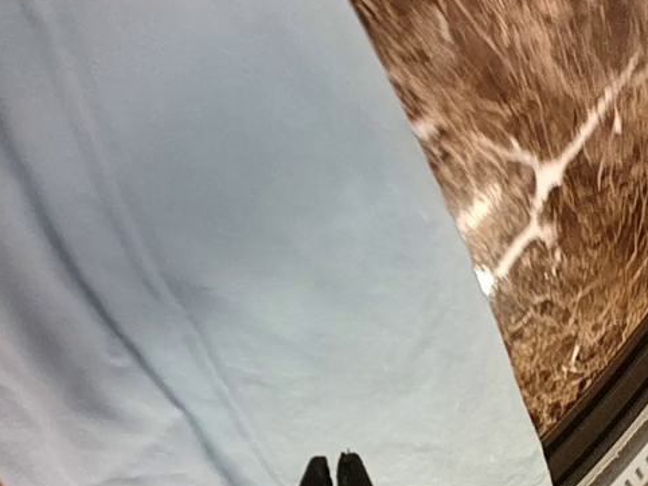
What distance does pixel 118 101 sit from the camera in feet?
0.51

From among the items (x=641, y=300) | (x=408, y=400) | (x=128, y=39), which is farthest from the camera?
(x=641, y=300)

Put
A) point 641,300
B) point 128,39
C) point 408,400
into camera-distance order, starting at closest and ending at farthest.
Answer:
point 128,39 → point 408,400 → point 641,300

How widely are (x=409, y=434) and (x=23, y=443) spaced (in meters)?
0.18

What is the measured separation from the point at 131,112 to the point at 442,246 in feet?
0.44

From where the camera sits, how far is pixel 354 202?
0.17 m

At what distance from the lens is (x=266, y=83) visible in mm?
162

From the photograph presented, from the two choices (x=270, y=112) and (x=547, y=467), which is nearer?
(x=270, y=112)

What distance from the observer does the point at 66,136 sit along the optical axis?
0.15m

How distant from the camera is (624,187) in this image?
20.5cm

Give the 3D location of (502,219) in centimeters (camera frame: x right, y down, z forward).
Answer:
(7.9, -1.0, 19.3)

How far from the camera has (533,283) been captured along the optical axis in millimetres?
201

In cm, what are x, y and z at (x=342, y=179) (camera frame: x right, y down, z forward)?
(0.7, -2.4, 17.2)

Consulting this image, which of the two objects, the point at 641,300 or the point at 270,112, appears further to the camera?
the point at 641,300

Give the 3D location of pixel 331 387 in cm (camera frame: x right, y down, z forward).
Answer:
(0.3, 5.9, 18.4)

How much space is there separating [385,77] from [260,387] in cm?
13.3

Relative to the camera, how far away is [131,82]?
15.6 centimetres

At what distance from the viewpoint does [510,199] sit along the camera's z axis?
7.59 inches

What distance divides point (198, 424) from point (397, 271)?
10.4 cm

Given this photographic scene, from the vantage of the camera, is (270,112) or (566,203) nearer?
(270,112)

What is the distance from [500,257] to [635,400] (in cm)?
14.9

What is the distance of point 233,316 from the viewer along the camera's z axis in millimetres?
175

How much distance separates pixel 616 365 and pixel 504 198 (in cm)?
12.8
